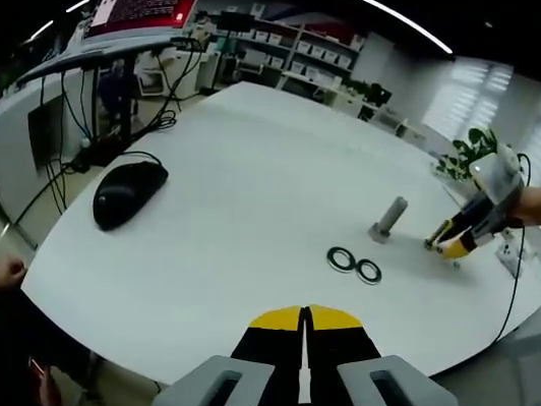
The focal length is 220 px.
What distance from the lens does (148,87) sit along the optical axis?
172.0 cm

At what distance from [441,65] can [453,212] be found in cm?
474.8

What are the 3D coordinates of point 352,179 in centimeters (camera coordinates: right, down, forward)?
(16.1, -4.8, 40.5)

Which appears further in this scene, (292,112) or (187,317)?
(292,112)

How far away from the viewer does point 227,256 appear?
0.20 meters

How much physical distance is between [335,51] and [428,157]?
468.9 centimetres

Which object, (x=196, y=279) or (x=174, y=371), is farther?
(x=196, y=279)

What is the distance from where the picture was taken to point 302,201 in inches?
11.88

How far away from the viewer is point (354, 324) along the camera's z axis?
0.08 m

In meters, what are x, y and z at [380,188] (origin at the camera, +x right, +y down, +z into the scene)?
(0.231, -0.032, 0.412)

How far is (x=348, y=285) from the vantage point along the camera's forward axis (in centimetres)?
20.5

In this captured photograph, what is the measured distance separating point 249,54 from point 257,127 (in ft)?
16.95

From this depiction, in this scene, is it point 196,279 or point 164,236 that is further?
point 164,236

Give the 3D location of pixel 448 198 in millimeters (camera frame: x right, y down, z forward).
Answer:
(605, -20, 551)

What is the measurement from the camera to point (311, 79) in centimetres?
280.2

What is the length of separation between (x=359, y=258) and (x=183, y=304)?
20.0cm

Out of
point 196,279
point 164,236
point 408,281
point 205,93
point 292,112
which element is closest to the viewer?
point 196,279

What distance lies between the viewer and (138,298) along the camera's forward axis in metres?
0.14

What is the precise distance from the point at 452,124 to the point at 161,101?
183.03 inches

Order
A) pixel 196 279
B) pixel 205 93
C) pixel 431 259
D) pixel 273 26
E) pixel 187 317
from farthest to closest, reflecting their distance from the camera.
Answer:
pixel 273 26, pixel 205 93, pixel 431 259, pixel 196 279, pixel 187 317

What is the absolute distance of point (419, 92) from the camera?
341.8 cm

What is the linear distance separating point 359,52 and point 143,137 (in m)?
5.61

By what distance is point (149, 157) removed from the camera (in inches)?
11.71
